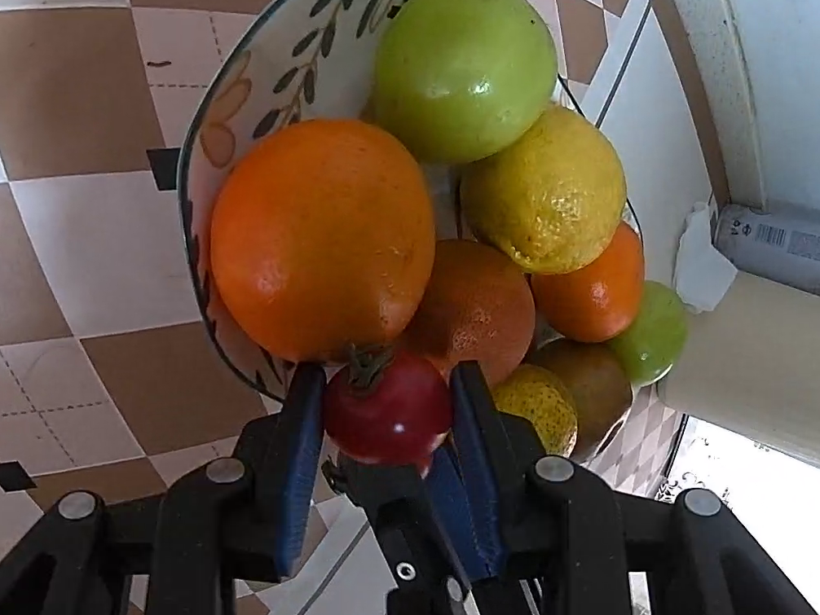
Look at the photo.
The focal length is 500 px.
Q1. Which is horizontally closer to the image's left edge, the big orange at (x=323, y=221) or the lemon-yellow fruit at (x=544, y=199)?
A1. the big orange

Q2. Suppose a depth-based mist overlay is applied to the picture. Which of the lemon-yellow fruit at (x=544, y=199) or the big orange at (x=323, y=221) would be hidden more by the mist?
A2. the lemon-yellow fruit

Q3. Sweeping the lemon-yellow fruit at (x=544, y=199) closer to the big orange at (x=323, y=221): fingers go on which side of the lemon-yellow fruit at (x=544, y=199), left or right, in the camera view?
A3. right

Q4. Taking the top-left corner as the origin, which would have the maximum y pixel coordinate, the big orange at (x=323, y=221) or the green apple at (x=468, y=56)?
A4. the big orange

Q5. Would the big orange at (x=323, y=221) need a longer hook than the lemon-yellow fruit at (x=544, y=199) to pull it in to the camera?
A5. no

